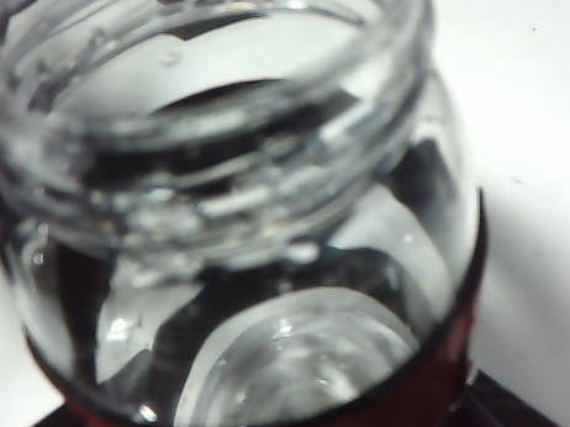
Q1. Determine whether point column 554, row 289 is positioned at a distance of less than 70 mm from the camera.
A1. No

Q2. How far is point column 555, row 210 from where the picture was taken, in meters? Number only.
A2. 0.187

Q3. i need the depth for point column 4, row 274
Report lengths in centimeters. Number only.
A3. 25.8

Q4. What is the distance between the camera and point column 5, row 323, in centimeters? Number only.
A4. 24.0

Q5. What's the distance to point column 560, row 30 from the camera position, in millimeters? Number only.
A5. 229

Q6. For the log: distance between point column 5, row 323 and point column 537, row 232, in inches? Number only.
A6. 8.4

